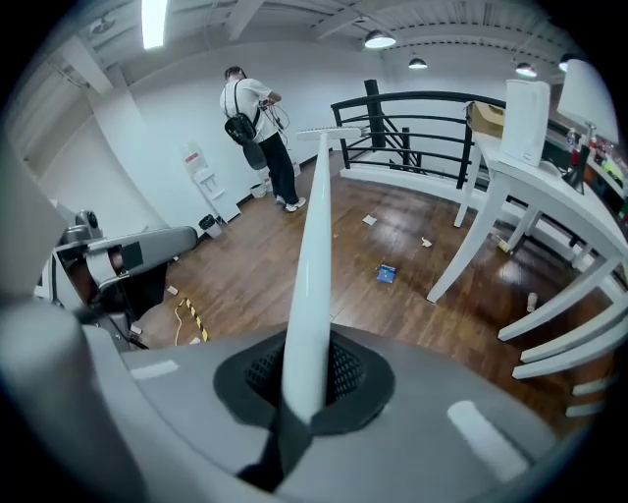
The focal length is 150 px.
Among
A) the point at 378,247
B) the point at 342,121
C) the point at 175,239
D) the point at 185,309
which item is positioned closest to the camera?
the point at 175,239

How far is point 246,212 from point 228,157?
0.949 meters

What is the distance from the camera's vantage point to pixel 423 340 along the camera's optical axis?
56.9cm

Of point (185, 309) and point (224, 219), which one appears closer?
point (185, 309)

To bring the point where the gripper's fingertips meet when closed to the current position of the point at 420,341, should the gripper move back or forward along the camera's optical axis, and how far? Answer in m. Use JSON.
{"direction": "forward", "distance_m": 0.466}

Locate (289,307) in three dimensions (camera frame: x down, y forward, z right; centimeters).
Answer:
(39.2, 93.4, -14.1)

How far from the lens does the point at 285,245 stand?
1.372 metres

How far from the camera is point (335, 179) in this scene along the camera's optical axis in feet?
6.700

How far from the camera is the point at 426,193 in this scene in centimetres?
128.3

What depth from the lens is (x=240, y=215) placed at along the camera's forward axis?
2.178m

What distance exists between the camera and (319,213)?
12.8 cm

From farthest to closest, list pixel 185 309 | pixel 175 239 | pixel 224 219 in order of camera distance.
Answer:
1. pixel 224 219
2. pixel 185 309
3. pixel 175 239

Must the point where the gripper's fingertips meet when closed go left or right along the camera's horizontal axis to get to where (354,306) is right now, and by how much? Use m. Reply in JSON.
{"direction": "right", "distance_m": 0.261}

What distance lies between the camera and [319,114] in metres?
2.575

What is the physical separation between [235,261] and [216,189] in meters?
1.255

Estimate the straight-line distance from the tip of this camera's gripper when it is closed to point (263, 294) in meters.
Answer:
1.063

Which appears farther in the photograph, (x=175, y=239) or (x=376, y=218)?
(x=376, y=218)

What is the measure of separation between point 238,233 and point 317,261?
1.958 meters

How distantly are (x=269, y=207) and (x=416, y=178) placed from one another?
1.875m

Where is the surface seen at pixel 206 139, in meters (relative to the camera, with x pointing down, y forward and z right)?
(-1.604, 1.619, -1.544)

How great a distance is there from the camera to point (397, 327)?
660mm

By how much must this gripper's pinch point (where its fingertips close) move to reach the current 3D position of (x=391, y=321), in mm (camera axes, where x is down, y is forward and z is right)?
(345, 585, 435)

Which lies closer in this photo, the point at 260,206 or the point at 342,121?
the point at 342,121

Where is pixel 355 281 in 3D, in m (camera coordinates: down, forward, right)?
(0.218, 0.920, 0.286)

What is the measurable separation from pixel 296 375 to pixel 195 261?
2.269 meters

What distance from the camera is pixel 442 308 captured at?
62.5 cm

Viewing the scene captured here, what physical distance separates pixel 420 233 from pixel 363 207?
1.945 feet
